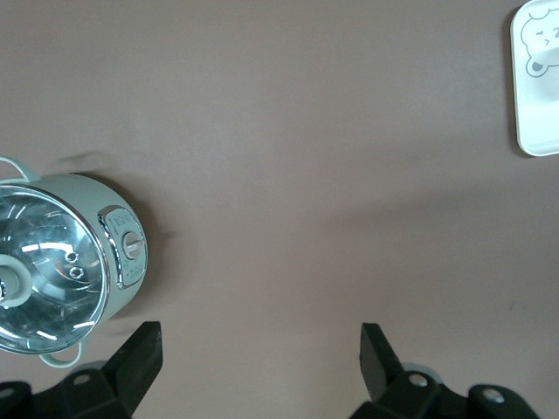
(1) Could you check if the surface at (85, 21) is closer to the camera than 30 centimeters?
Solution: no
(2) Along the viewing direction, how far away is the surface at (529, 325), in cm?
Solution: around 57.0 centimeters
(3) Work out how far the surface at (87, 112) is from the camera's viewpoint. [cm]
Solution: around 54.1 centimeters
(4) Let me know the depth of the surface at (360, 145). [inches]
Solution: around 20.9 inches
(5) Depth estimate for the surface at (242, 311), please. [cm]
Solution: around 59.1 centimeters
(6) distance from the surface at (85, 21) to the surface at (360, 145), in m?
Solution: around 0.466 meters
